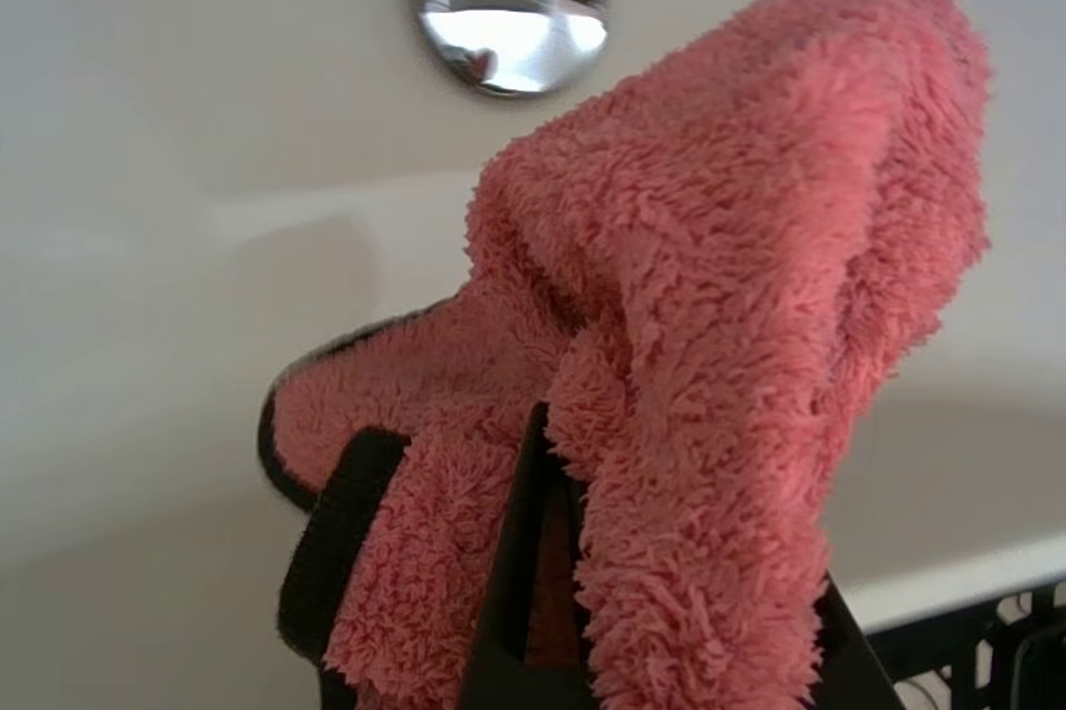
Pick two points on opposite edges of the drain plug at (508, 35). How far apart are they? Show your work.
Physical span ~ 7.3 cm
Endpoints: (420, 35), (607, 35)
Span in pixels = 607 - 420 = 187 px
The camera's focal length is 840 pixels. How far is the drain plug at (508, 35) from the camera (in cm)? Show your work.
Depth = focal length * physical span / span in pixels = 840 * 7.3 / 187 = 32.8 cm
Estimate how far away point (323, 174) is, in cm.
30.0
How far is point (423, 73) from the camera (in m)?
0.307
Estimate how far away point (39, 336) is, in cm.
26.8
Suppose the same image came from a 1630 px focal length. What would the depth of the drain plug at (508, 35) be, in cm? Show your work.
Depth = focal length * physical span / span in pixels = 1630 * 7.3 / 187 = 63.6 cm
